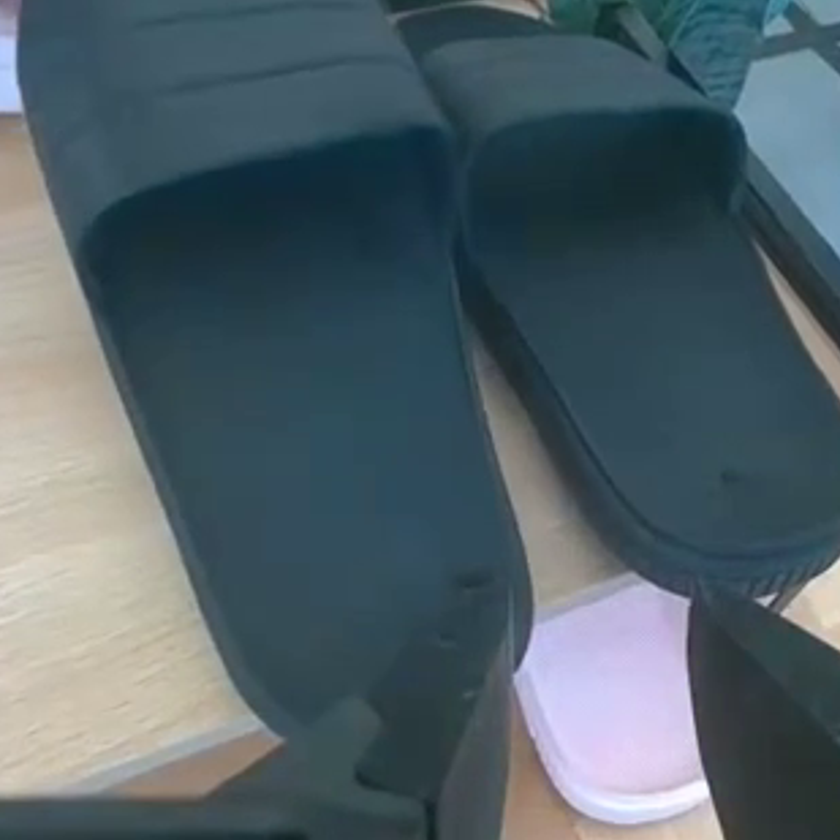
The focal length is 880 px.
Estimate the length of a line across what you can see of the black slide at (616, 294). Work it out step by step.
True span ≈ 8.5 cm
Edge pixels: (490, 344), (750, 242)
Apparent span = √((750 − 490)² + (344 − 242)²) = 279 px
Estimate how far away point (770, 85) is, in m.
2.077
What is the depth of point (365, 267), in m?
0.227
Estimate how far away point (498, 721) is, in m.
0.087
